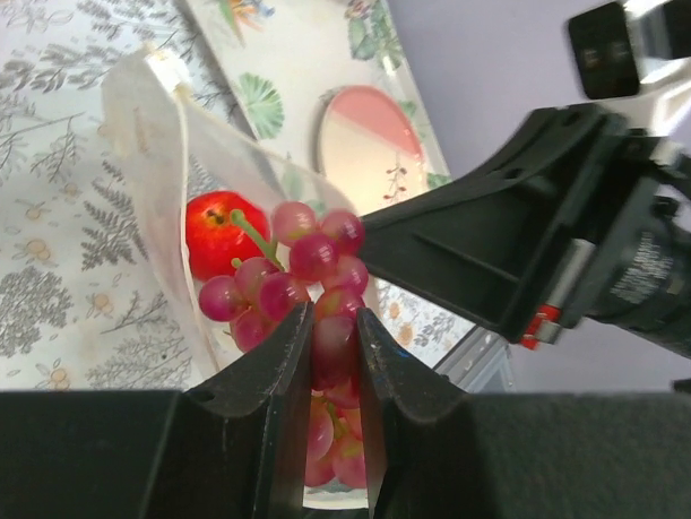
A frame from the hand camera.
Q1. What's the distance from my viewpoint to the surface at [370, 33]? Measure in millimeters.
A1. Depth: 611 millimeters.

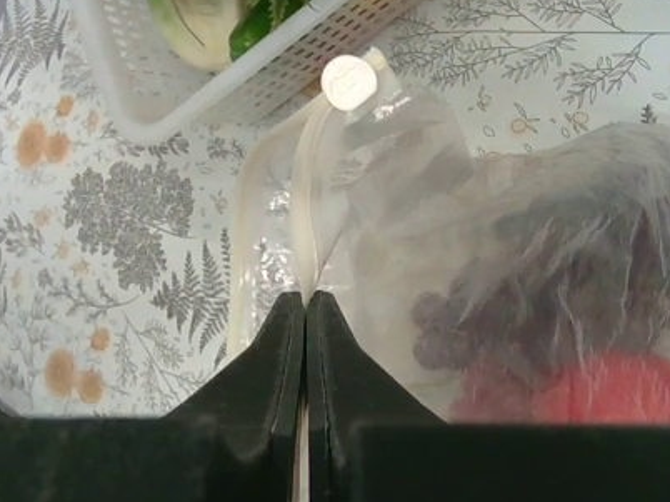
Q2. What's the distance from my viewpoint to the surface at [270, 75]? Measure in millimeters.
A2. Depth: 394 millimeters.

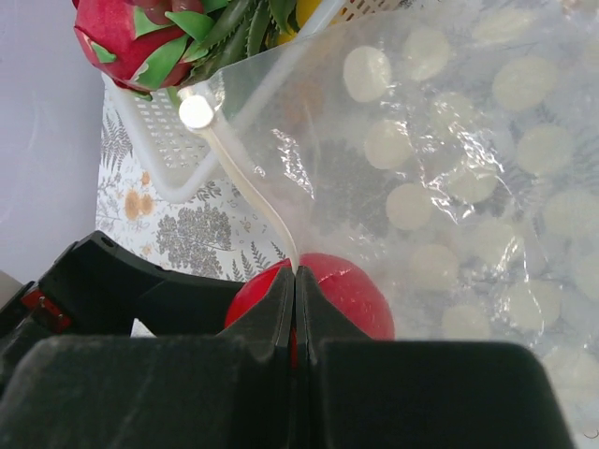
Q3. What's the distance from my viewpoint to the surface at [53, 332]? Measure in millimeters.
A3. Depth: 148 millimeters.

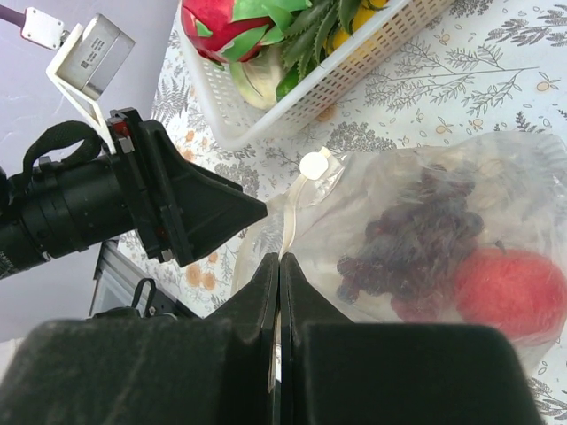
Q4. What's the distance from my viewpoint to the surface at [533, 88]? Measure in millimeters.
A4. Depth: 307 millimeters.

